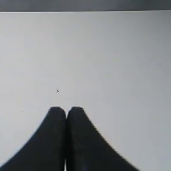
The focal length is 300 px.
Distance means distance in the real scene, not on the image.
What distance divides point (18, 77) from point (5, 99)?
0.174 feet

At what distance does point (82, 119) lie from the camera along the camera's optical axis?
10.6 cm

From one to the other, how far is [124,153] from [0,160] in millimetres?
139

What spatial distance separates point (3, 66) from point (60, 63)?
0.093m

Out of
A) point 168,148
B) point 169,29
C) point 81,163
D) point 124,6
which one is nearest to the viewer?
point 81,163

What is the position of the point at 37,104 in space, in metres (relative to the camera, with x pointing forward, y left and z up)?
(0.411, 0.066, -0.025)

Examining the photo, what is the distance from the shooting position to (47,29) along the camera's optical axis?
0.593 metres

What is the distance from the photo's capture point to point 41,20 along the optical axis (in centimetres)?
62.2

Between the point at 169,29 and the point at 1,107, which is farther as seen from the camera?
the point at 169,29

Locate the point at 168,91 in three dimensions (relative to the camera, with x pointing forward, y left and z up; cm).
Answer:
(44.9, -12.0, -0.8)

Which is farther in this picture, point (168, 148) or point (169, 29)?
point (169, 29)

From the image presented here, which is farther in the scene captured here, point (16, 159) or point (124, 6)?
point (124, 6)

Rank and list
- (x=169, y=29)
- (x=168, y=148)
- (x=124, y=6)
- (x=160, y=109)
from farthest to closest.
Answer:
1. (x=124, y=6)
2. (x=169, y=29)
3. (x=160, y=109)
4. (x=168, y=148)

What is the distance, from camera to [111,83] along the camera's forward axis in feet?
1.500

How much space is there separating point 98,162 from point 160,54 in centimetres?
47.6

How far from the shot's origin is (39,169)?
7.3cm

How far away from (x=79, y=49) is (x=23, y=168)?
467 mm

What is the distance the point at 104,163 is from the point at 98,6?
0.806 metres

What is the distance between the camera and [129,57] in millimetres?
519

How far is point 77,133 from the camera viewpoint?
0.311ft

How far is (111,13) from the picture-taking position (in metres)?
0.662

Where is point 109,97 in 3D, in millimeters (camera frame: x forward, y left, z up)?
(430, -33, -17)

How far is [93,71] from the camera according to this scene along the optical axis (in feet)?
1.578
